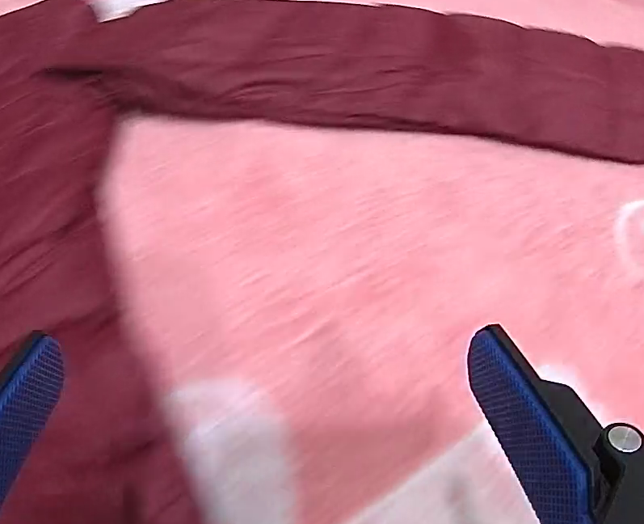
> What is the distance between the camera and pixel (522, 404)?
93 mm
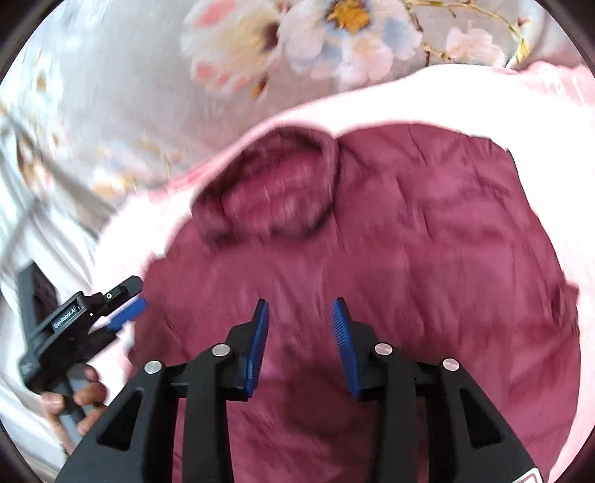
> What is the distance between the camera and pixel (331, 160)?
196 mm
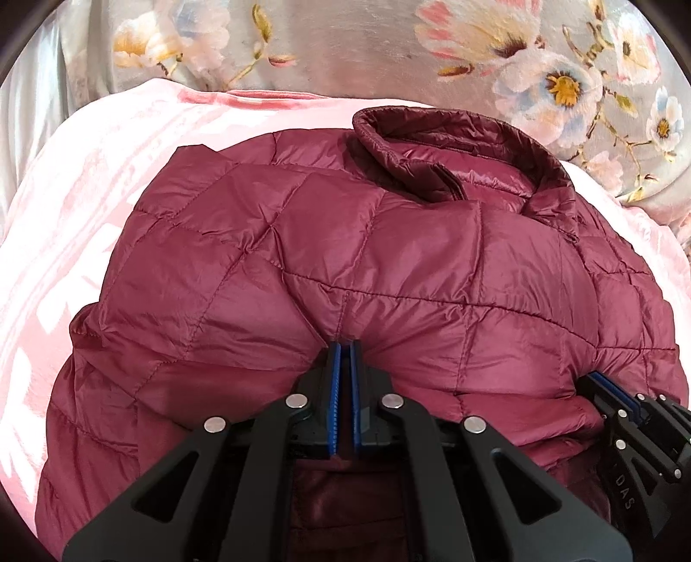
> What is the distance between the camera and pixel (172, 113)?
282 mm
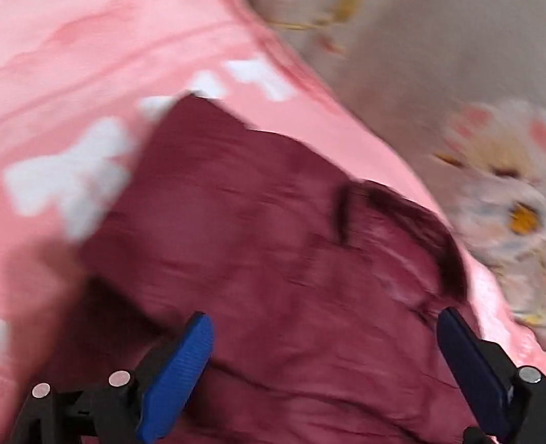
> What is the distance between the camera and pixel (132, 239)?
178 mm
